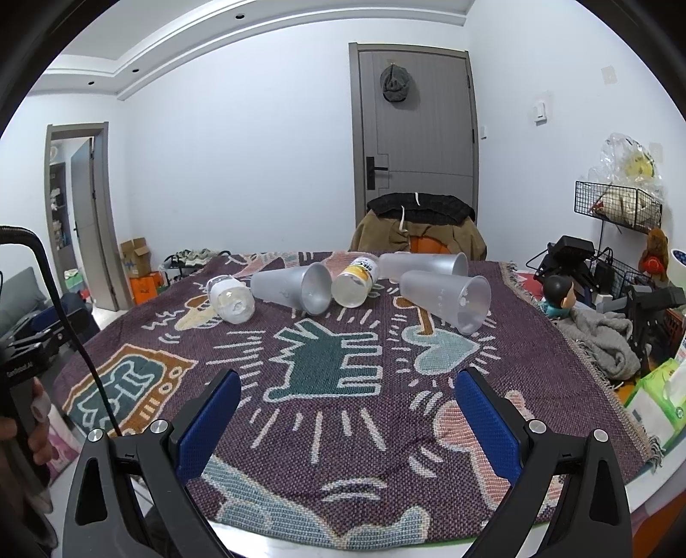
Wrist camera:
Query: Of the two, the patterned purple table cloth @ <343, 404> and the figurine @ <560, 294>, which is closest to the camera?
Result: Pretty sure it's the patterned purple table cloth.
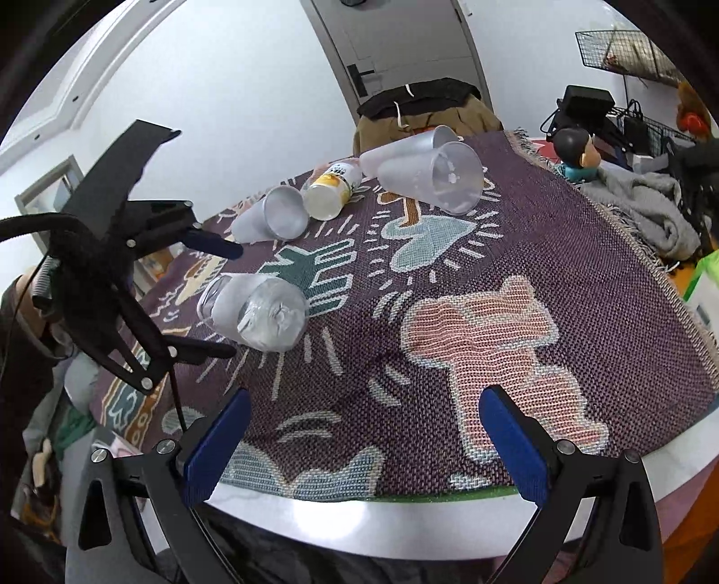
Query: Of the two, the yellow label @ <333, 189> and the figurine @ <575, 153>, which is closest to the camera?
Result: Pretty sure it's the figurine.
